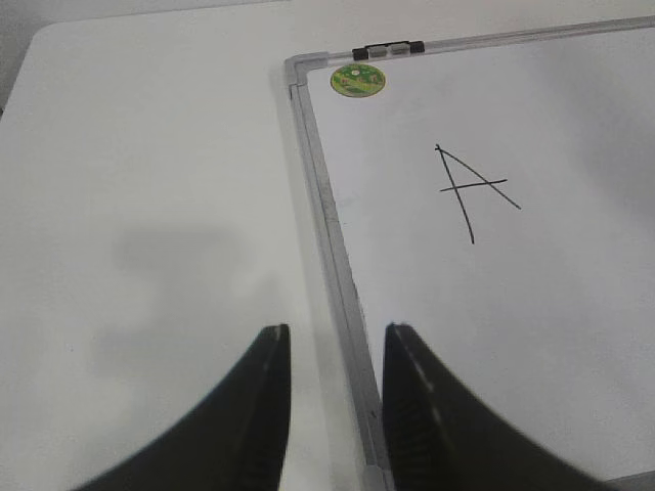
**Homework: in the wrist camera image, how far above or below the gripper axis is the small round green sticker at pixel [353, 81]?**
3 centimetres up

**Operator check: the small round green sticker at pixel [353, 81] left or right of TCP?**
right

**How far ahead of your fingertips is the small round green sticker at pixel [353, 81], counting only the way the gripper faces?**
44 centimetres

